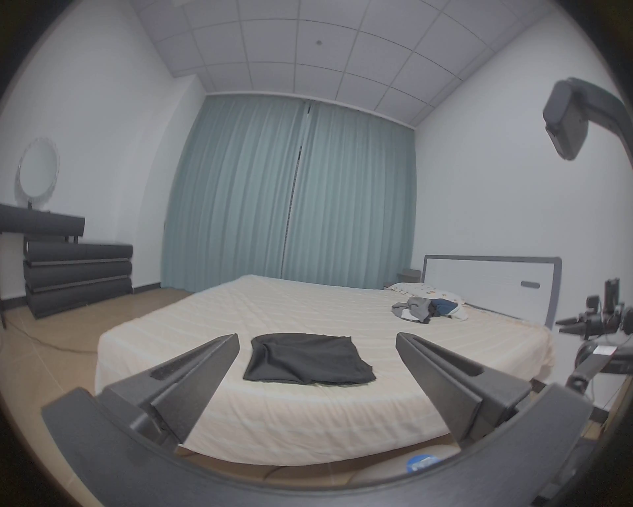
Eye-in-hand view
For this image, determine the depth of the surface at (404, 241). In feet, please. Answer in JSON.

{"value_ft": 7.0}

Find the distance between the surface at (396, 180) and the camera. In feet, please. Answer in JSON.

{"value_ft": 6.9}

From the camera, how far is the surface at (400, 208)? In feet, please. Answer in JSON.

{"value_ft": 6.9}

What's the straight distance from the surface at (400, 208) over to the surface at (170, 198)? In feet, please. Answer in JSON.

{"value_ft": 10.0}

Distance of the surface at (404, 241) relative to the surface at (342, 161)? In feet, please. Answer in JSON.

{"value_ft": 4.3}

What's the camera's distance to the surface at (286, 180)? In feet, please. Answer in JSON.

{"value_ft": 6.3}

Could you work out the distance between the surface at (396, 180) and the surface at (237, 254)? In feet, please. Answer in JSON.

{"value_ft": 7.4}

